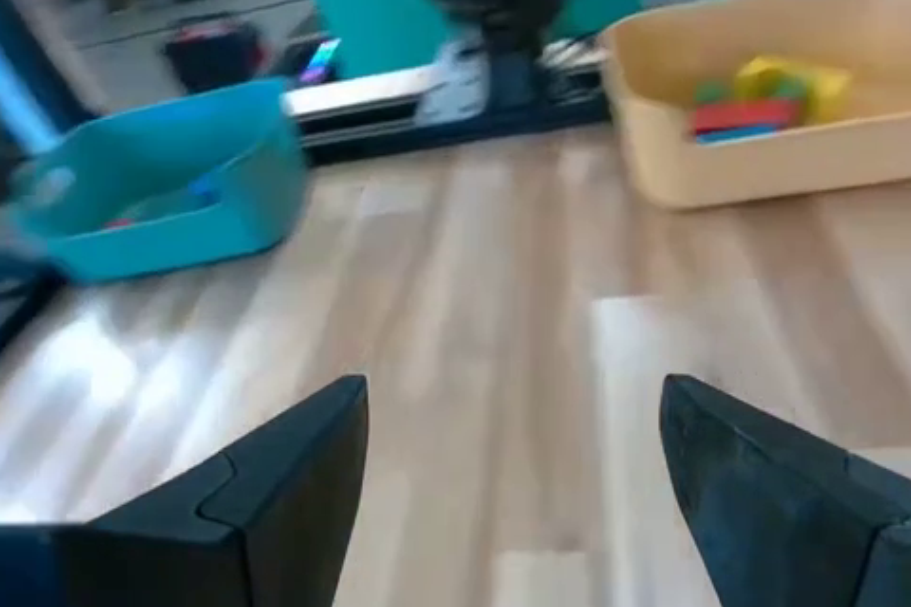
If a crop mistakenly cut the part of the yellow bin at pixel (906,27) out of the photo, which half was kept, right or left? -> left
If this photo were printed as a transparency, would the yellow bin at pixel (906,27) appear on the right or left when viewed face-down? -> left
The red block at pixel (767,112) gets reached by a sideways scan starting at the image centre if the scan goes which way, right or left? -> right
